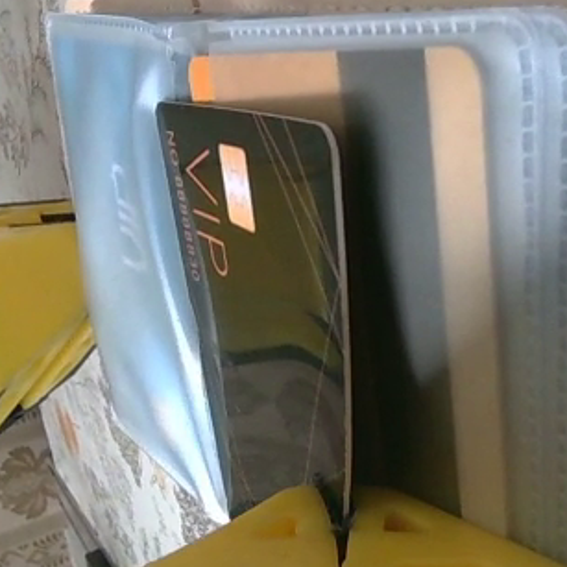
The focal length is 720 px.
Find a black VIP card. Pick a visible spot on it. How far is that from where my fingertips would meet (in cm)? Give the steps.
Where the fingertips would meet: pixel (341, 523), depth ≈ 9.3 cm
Black VIP card: pixel (250, 176), depth ≈ 8.5 cm
Ahead = object depth - fingertip depth = 8.5 - 9.3 = -0.8 cm
Right of the fingertips ≈ -1.1 cm
Down from the fingertips ≈ -4.4 cm
Total distance = sqrt(ahead^2 + right^2 + down^2) = sqrt((-0.8)^2 + (-1.1)^2 + (-4.4)^2) = 4.6 cm
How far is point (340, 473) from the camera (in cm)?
8.3
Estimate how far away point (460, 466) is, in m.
0.08
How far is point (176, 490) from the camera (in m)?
0.23
